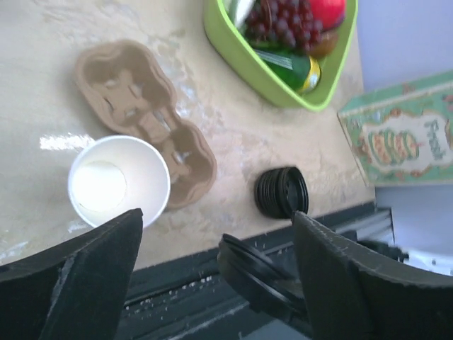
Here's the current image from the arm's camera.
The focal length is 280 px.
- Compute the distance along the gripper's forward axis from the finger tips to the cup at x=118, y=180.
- Estimated 0.143 m.
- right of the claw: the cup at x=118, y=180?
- no
